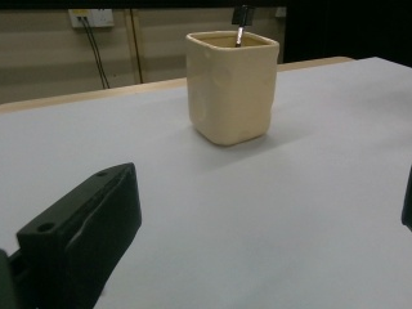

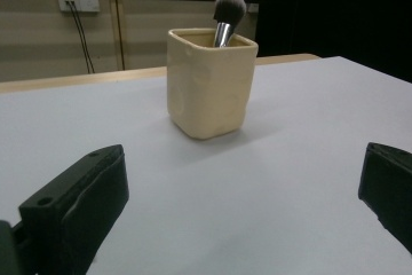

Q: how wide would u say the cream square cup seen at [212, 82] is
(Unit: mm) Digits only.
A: 96
